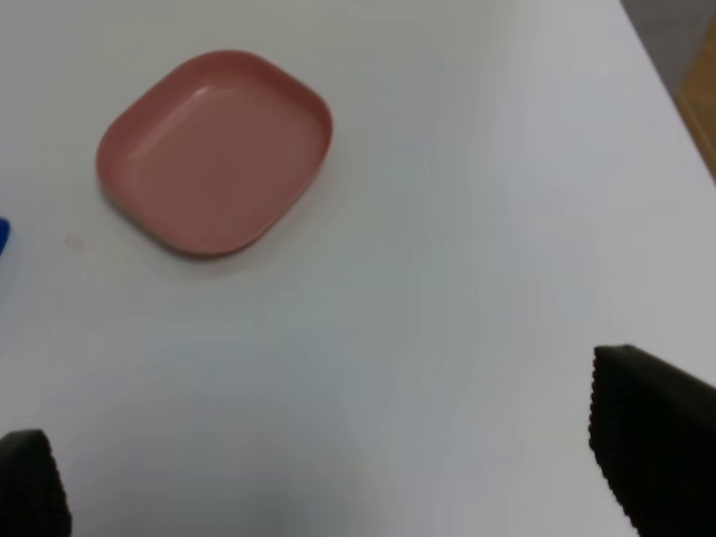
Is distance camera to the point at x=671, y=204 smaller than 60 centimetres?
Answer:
Yes.
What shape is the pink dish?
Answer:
It is roughly a square with rounded corners.
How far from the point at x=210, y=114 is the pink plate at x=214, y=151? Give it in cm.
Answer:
Close to 3.4 centimetres.
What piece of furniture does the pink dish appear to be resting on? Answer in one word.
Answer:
Table
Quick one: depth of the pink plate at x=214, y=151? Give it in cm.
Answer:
That's 45.2 centimetres.
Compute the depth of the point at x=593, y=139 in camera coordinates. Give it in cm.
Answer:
It's roughly 43.6 centimetres from the lens.
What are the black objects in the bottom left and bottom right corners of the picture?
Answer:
They are the fingers of the gripper.
